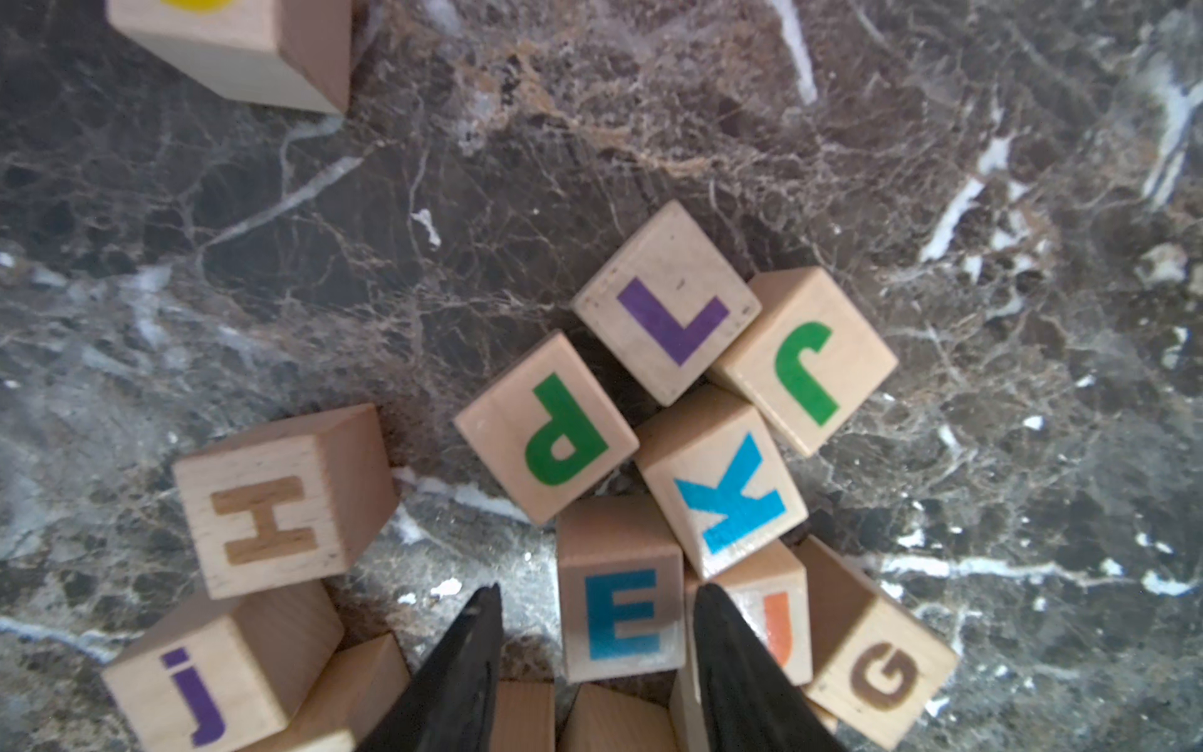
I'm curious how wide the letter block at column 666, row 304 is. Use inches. 1.2 inches.
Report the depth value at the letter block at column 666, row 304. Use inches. 3.5 inches.
